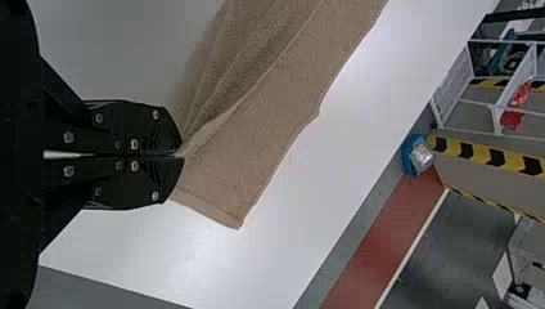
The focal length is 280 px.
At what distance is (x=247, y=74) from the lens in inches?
13.31

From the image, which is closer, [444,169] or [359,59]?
[359,59]

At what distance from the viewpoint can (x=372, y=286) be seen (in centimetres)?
247.4

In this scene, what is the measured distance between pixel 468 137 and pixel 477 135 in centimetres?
5.6

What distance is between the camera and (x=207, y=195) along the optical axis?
1.186ft

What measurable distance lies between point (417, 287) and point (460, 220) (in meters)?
0.99

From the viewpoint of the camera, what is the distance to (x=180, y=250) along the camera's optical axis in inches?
14.16

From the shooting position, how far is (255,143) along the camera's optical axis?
38.1 cm

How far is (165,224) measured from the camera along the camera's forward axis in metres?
0.34

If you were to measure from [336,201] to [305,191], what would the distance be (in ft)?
0.27

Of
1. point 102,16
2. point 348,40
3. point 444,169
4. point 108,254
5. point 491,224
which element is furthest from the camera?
point 491,224

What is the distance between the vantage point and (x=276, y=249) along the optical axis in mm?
455

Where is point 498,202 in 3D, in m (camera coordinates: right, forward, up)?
(1.880, 2.347, -0.420)

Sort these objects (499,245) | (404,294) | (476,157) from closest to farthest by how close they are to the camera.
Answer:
1. (476,157)
2. (404,294)
3. (499,245)

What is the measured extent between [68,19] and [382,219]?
2.36 metres

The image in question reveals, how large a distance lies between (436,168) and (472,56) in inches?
38.75

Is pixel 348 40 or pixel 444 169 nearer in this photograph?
pixel 348 40

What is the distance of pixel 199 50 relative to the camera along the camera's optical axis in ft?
1.04

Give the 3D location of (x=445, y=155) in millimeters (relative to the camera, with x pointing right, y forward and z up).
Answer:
(1342, 2206, -15)

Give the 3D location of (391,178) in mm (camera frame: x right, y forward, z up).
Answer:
(894, 2169, -195)

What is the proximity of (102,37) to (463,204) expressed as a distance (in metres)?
3.87

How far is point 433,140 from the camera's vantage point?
7.403ft
